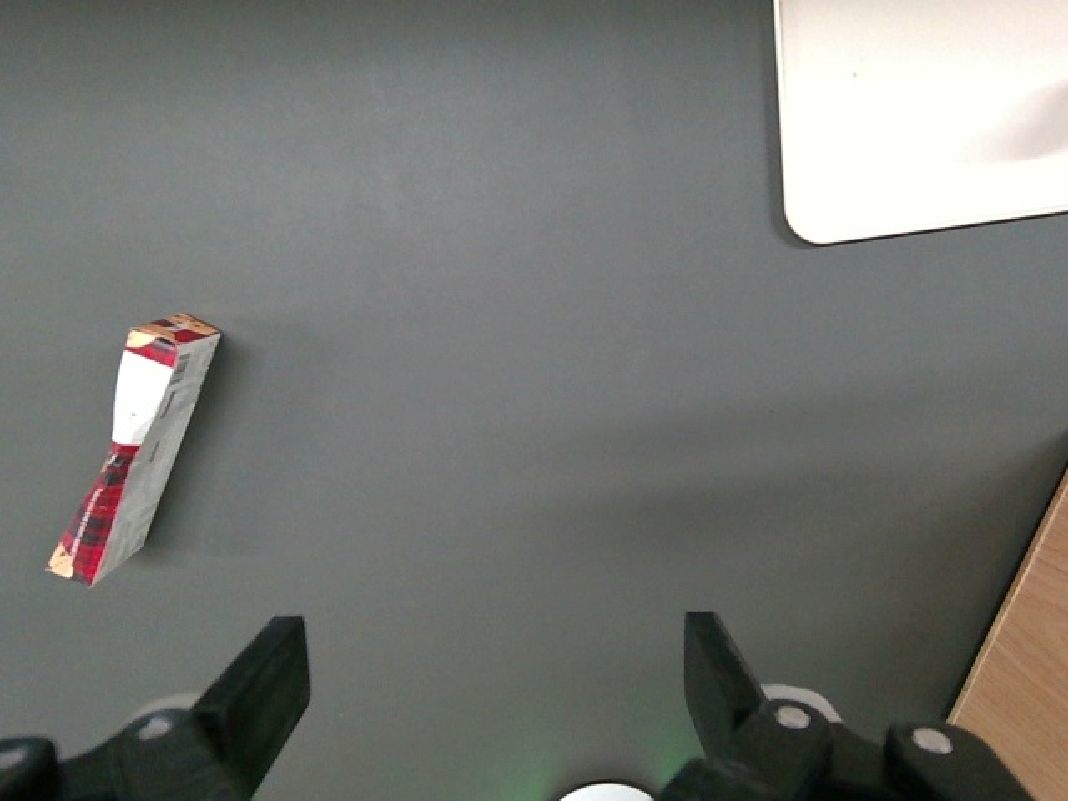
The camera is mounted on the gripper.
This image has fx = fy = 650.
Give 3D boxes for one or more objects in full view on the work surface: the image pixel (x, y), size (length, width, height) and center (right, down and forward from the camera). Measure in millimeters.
1. red plaid box: [164, 362]; [242, 47, 82]; [-345, 39, 574] mm

